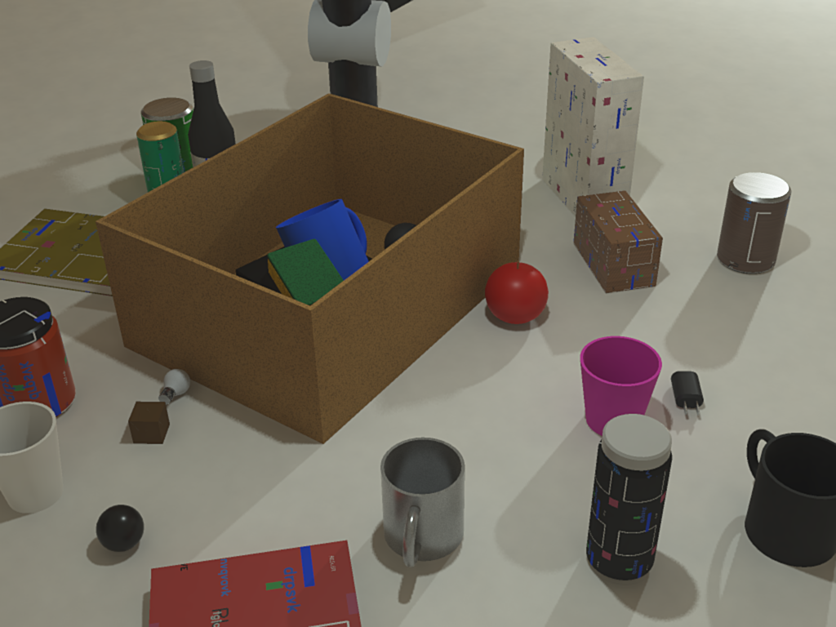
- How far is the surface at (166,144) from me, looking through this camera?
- In camera coordinates, the surface at (166,144) has a depth of 137 cm.
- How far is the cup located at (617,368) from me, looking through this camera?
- In camera coordinates, the cup located at (617,368) has a depth of 109 cm.
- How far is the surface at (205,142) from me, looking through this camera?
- In camera coordinates, the surface at (205,142) has a depth of 133 cm.
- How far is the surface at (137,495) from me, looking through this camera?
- In camera coordinates, the surface at (137,495) has a depth of 101 cm.
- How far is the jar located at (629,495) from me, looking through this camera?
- In camera coordinates, the jar located at (629,495) has a depth of 85 cm.
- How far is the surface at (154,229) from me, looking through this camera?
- In camera coordinates, the surface at (154,229) has a depth of 118 cm.
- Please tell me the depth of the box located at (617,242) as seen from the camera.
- The box located at (617,242) appears at a camera distance of 124 cm.
